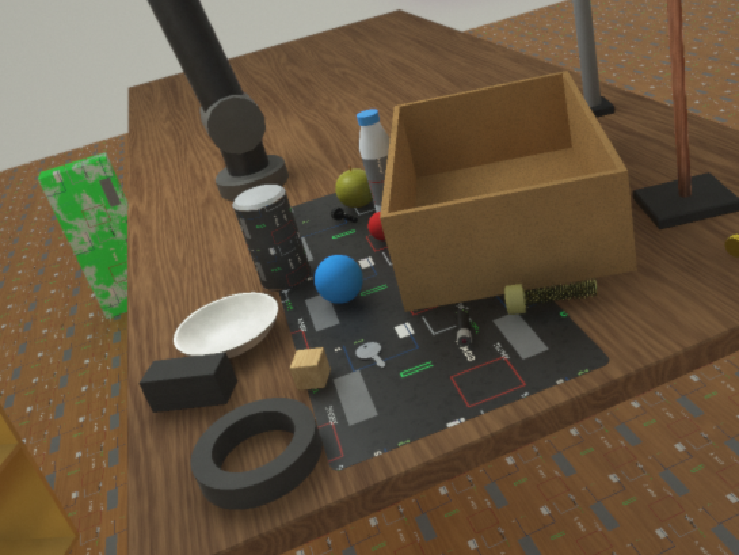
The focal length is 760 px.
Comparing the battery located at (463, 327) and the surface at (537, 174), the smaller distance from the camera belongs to the battery located at (463, 327).
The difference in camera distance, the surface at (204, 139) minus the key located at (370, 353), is 33 inches.
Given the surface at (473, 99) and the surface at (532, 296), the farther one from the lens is the surface at (473, 99).
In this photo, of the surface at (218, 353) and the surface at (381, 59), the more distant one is the surface at (381, 59).
